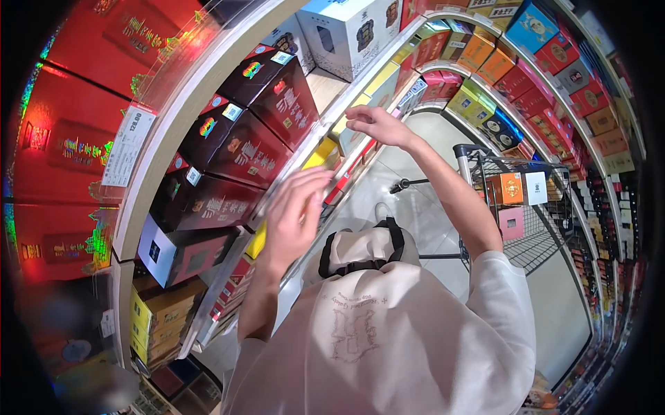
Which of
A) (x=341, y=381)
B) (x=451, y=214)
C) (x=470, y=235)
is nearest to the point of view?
(x=341, y=381)

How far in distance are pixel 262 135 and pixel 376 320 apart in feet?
1.561

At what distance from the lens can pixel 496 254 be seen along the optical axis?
25.9 cm

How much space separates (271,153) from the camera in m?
0.526

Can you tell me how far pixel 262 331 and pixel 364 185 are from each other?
1.174 meters

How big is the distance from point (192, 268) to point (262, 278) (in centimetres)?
22.8

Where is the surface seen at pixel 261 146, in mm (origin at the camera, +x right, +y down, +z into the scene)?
(-169, -153, 497)

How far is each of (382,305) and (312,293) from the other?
134 mm

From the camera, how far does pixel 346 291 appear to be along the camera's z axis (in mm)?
348

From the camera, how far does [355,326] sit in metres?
0.273

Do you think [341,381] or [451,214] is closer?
[341,381]

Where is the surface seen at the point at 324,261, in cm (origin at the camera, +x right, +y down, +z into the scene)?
(-1.2, 13.2, 51.0)

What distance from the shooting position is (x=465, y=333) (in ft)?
0.596

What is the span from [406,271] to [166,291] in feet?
2.074

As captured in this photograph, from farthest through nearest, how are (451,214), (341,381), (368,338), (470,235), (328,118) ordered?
1. (328,118)
2. (451,214)
3. (470,235)
4. (368,338)
5. (341,381)

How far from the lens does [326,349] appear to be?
234 mm

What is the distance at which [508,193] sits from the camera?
61.8 cm

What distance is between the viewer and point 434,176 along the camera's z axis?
1.113 ft

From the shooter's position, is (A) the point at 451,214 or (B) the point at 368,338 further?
(A) the point at 451,214

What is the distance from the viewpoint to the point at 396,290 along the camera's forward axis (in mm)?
329

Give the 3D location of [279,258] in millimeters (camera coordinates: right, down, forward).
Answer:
(-75, 75, 307)

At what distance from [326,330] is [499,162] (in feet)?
5.065
